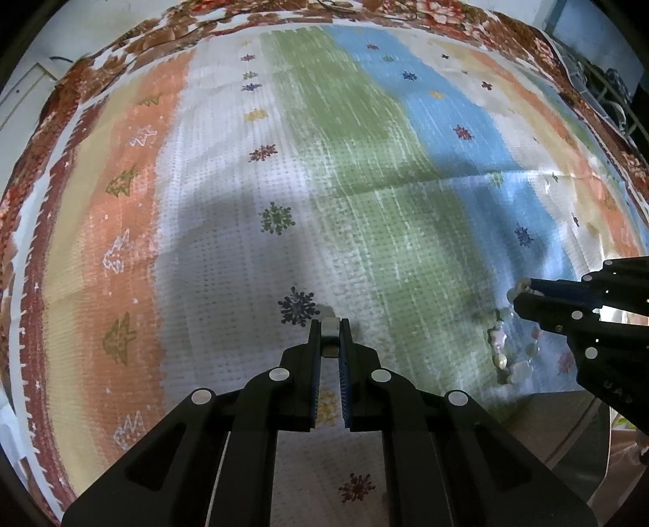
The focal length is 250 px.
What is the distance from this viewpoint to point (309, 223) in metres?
0.156

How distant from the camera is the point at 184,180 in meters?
0.162

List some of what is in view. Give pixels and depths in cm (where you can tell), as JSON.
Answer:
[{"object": "small silver ring", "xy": [329, 328]}, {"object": "bracelet", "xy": [507, 357]}, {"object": "striped cloth", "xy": [284, 162], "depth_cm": 17.0}]

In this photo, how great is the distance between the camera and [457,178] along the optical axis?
0.581ft

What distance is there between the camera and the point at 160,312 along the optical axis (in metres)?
0.131

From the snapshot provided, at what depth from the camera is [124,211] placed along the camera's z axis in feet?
0.500

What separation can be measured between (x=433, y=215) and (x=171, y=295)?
0.184 meters

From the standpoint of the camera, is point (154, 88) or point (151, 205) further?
point (154, 88)

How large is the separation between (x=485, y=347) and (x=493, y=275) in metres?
0.052

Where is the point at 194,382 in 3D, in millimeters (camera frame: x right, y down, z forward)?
(-77, 66, 118)

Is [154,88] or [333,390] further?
[154,88]

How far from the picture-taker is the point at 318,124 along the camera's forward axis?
0.187 m

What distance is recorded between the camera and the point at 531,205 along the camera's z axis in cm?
17.7

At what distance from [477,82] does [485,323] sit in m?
0.368

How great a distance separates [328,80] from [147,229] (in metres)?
0.233

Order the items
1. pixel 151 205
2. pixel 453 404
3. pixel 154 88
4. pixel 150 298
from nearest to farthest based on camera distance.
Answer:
pixel 453 404, pixel 150 298, pixel 151 205, pixel 154 88

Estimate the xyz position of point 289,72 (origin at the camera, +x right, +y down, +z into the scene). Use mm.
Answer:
(-46, -227, 222)

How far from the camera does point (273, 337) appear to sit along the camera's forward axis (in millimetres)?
133
